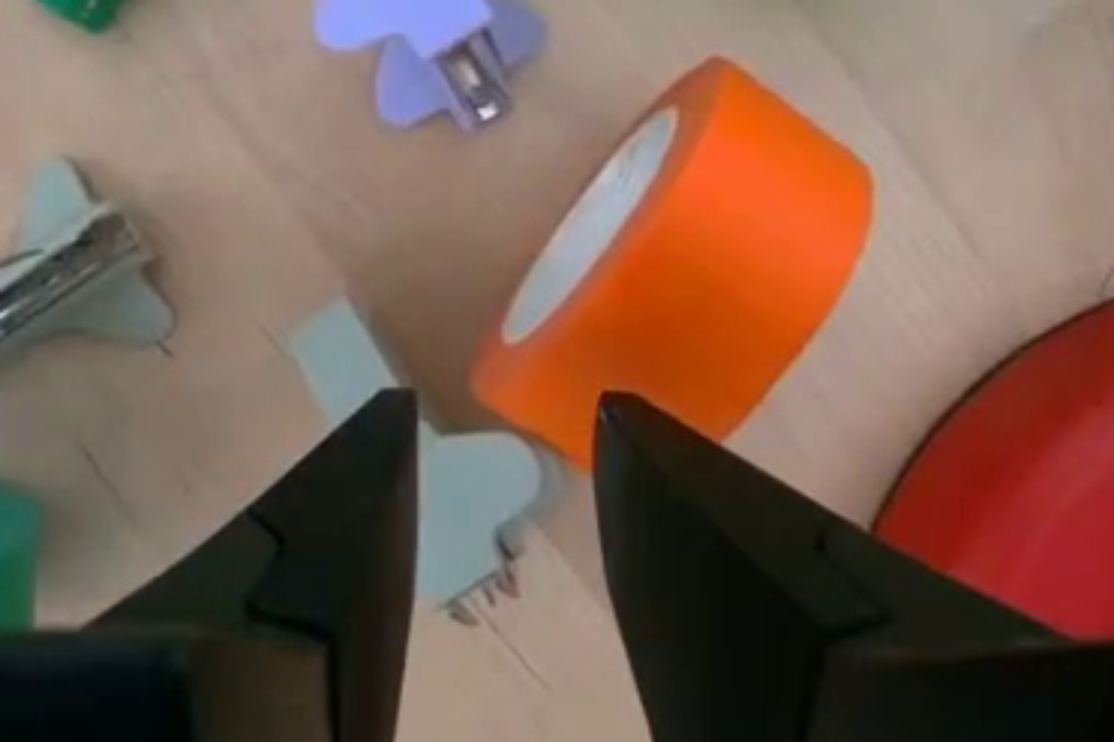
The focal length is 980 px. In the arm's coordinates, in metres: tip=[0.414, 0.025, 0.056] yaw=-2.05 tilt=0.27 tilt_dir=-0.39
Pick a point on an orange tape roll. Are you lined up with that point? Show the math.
Orange tape roll: at (692, 268)
Spot straight below the gripper: (507, 395)
Offset right in the image ~ 0.022 m
Offset up in the image ~ 0.018 m
Image right, in the arm's axes = (cos(yaw), sin(yaw)) = (cos(-2.05), sin(-2.05)) = (-0.461, -0.887)
Image up, in the arm's axes = (-sin(yaw), cos(yaw)) = (0.887, -0.461)
Move = offset right * image right + offset up * image up = 0.022 * (-0.461, -0.887) + 0.018 * (0.887, -0.461) = (0.006, -0.028) m
Target = tip + move = (0.414, 0.025) + (0.006, -0.028) = (0.420, -0.003) m
Distance to move = sqrt(0.006**2 + (-0.028)**2) = 0.029 m
Lined up (within 0.02 m)? 0.029 >= 0.02, so no
